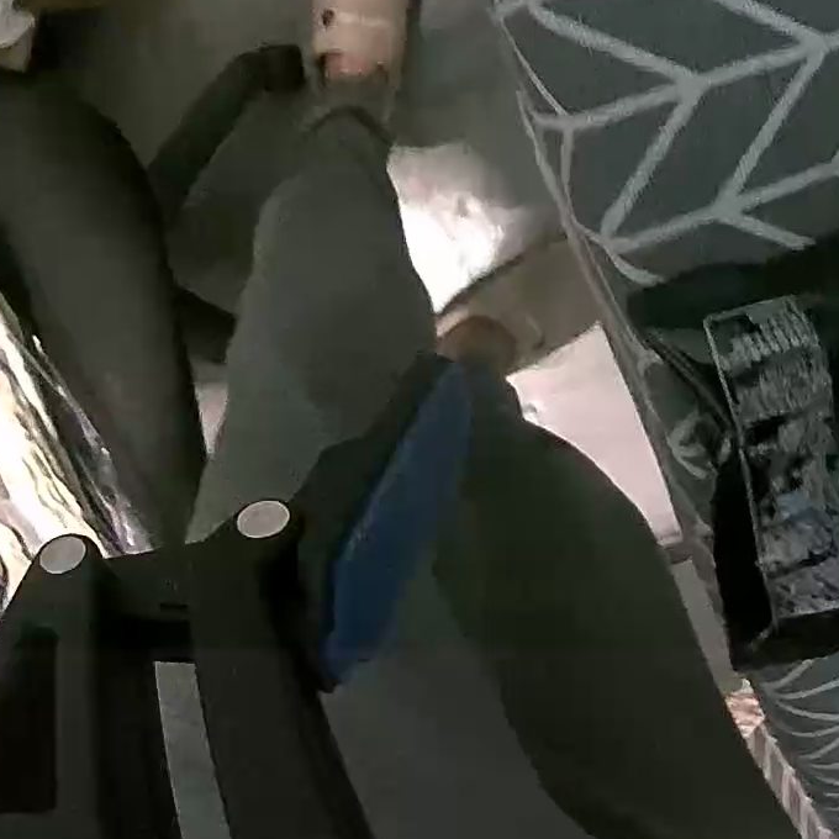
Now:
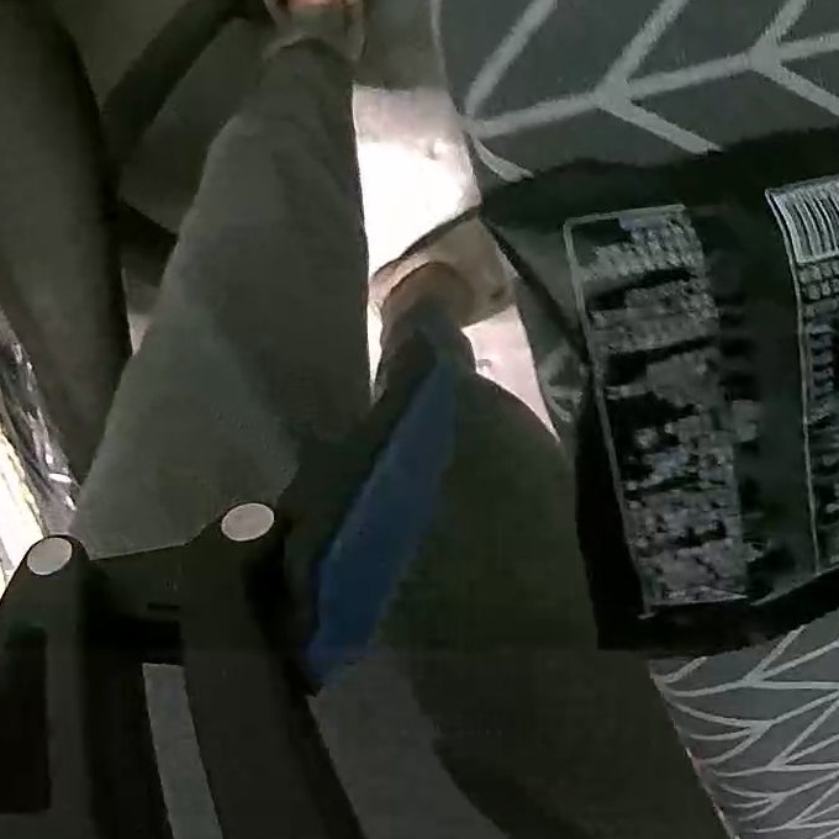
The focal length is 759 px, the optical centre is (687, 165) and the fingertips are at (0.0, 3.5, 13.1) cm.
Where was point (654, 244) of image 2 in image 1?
[778, 331]
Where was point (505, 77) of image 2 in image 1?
[637, 202]
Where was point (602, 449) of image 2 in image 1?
[743, 495]
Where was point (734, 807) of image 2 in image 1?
[830, 797]
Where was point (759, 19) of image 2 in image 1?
out of view
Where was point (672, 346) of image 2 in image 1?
[797, 410]
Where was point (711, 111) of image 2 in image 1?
[806, 213]
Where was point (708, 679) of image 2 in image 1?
[812, 680]
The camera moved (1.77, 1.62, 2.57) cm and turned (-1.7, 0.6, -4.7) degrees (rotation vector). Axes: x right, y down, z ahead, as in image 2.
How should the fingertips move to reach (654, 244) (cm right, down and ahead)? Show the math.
In image 1: (778, 331)
Lens distortion: small
Without the rotation = (778, 331) rotated by (1.7, -0.6, 4.7) degrees = (757, 314)
Parallax in x = 757 - 654 = 103 px
Pixels from centre = 757 - 687 = 70 px
Depth = (focal length * move right - pixels from centre * move ahead) / parallax = (759 * 1.77 - 70 * 2.57) / 103 = (1343.43 - 179.9) / 103 = 1163.53 / 103 = 11.3 cm
Right of the camera = (x - centre x) * depth / focal length = (654 - 687) * 11.3 / 759 = -0.5 cm
Down from the camera = (y - centre y) * depth / focal length = (244 - 165) * 11.3 / 759 = 1.2 cm
Offset = (right, down, depth) - fingertips = (-0.5, 1.2, 11.3) - (0.0, 3.5, 13.1) = (-0.5, -2.3, -1.8) cm
Between the fingers? no
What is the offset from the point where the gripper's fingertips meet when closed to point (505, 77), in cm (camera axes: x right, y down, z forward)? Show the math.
In image 1: (637, 202)
Lens distortion: small
Without the rotation = (637, 202) rotated by (1.7, -0.6, 4.7) degrees = (627, 175)
Parallax in x = 627 - 505 = 122 px
Pixels from centre = 627 - 687 = -60 px
Depth = (focal length * move right - pixels from centre * move ahead) / parallax = (759 * 1.77 - (-60) * 2.57) / 122 = (1343.43 - (-154.2)) / 122 = 1497.63 / 122 = 12.3 cm
Right of the camera = (x - centre x) * depth / focal length = (505 - 687) * 12.3 / 759 = -2.9 cm
Down from the camera = (y - centre y) * depth / focal length = (77 - 165) * 12.3 / 759 = -1.4 cm
Offset = (right, down, depth) - fingertips = (-2.9, -1.4, 12.3) - (0.0, 3.5, 13.1) = (-2.9, -4.9, -0.8) cm
Between the fingers? no
